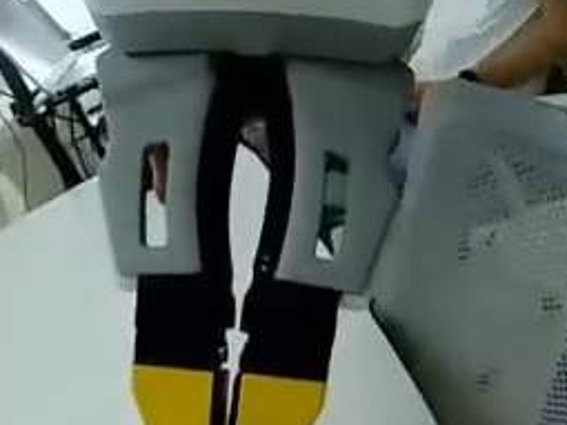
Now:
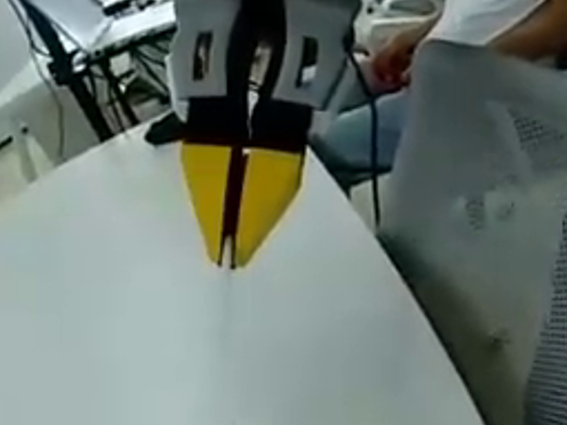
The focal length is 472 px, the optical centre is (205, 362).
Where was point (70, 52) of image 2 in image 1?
[32, 91]
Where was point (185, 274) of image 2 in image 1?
hidden
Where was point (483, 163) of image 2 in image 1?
[502, 234]
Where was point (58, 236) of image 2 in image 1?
[18, 301]
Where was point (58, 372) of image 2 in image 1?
out of view
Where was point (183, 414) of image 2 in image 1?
out of view
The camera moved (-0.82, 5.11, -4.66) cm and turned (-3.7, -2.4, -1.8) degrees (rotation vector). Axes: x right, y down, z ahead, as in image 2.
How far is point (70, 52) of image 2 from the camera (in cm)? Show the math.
Match in image 1: (32, 91)
Lens distortion: too large to triangulate
Depth by eye ≈ 80.7 cm
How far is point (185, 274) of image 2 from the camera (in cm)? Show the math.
Match in image 1: hidden, so can't triangulate
Depth by eye ≈ 43.3 cm
